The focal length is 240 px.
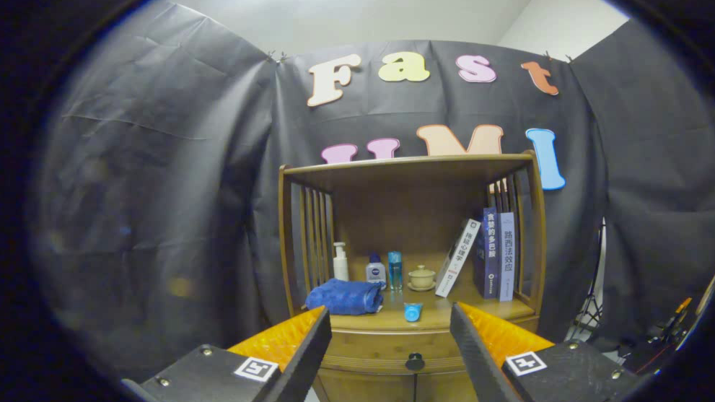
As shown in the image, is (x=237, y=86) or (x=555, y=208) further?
(x=237, y=86)

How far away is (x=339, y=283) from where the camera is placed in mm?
593

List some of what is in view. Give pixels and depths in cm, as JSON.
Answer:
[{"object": "wooden cabinet", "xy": [408, 383], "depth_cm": 36.9}, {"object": "folded blue towel", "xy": [345, 296], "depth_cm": 50.5}, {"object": "countertop", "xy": [439, 314], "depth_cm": 45.5}, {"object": "drawer", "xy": [385, 348], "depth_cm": 39.7}, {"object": "white pump bottle", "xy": [340, 262], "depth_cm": 70.2}, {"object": "lidded tea bowl", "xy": [421, 277], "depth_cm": 64.2}]

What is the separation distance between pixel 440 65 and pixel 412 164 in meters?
0.86

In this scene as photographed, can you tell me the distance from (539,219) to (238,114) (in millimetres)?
1069

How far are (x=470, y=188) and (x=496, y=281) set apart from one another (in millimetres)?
395

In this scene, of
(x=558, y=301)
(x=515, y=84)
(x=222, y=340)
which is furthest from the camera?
(x=515, y=84)

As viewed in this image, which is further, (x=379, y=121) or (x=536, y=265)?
(x=379, y=121)

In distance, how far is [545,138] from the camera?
0.76 metres

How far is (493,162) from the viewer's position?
42.8cm

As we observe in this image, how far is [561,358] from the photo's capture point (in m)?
0.04

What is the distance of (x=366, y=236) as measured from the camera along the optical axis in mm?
803

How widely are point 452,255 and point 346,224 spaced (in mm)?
382

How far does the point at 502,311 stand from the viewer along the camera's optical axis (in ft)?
1.30

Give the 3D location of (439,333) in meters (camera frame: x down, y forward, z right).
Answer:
(0.302, 0.379, 0.154)

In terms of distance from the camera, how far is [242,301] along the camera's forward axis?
763 mm

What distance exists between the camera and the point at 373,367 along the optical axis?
1.291 ft

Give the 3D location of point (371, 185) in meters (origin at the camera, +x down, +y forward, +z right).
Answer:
(-0.053, 0.719, 0.043)
